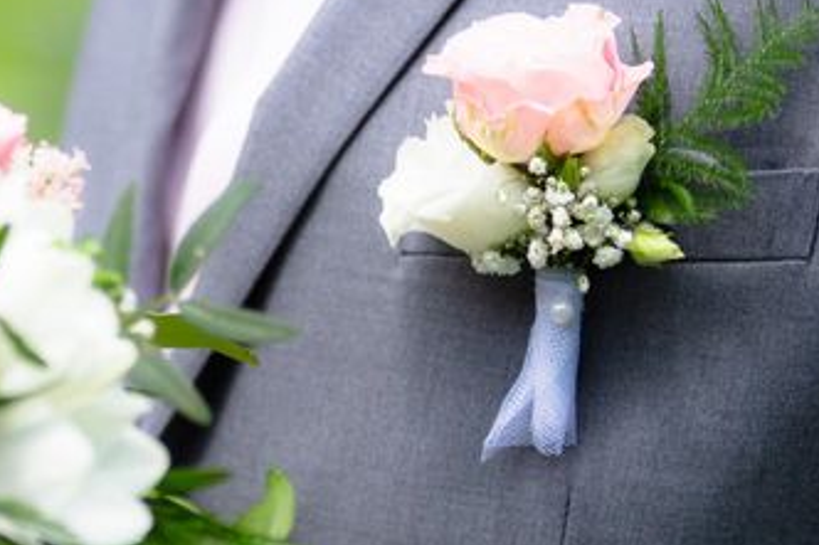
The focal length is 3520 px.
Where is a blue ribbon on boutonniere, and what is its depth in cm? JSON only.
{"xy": [546, 373], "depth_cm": 85.1}
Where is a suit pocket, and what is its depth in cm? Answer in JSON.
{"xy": [733, 230], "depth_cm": 85.5}
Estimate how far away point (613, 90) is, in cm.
82.7
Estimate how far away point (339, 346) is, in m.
0.91
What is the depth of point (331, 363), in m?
0.91
